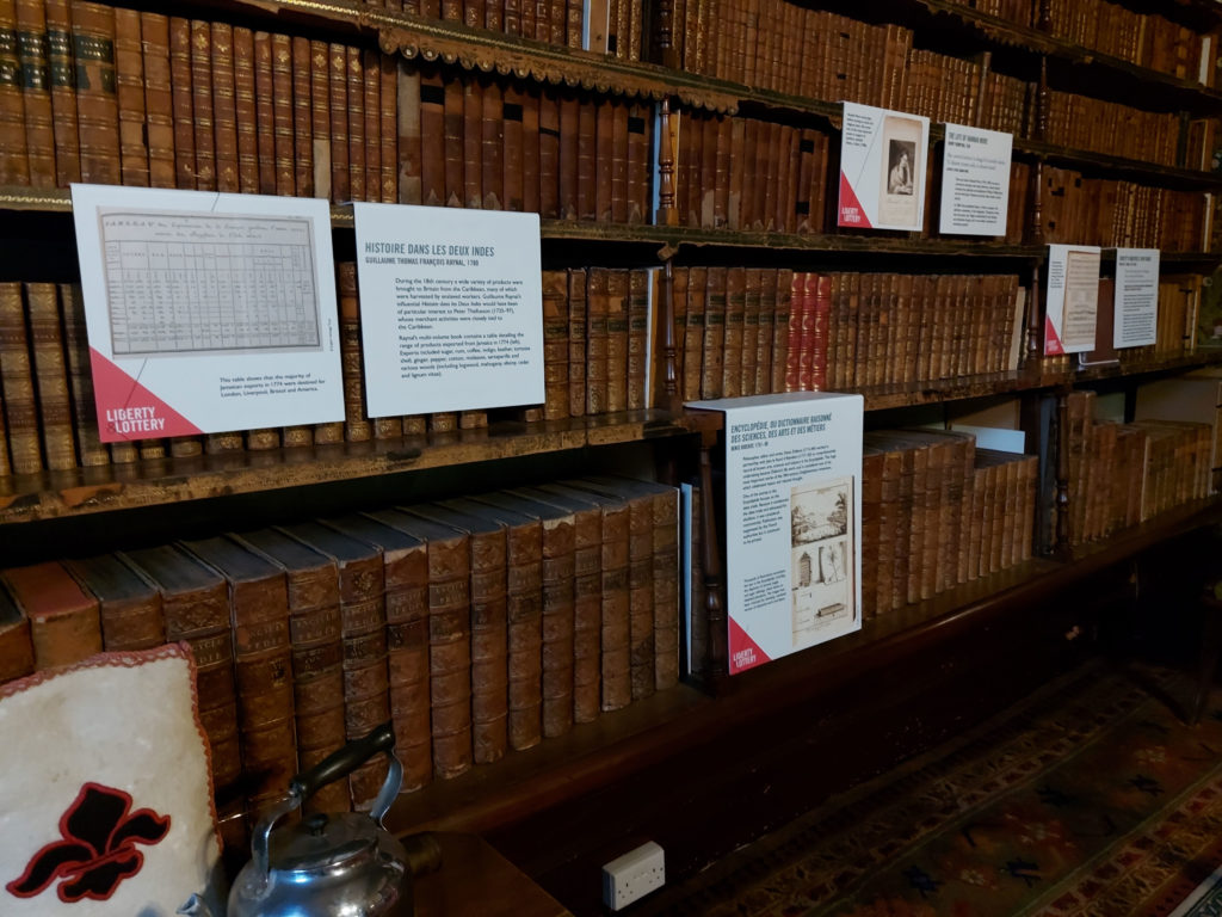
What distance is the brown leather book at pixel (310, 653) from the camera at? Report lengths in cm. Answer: 161.0 cm.
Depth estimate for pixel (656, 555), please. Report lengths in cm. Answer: 199.3 cm.
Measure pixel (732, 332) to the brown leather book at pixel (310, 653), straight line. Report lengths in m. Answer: 0.952 m.
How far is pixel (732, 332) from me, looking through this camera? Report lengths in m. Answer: 2.122 m.
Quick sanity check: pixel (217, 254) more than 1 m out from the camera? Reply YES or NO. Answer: YES.
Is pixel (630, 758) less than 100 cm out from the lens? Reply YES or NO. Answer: NO.
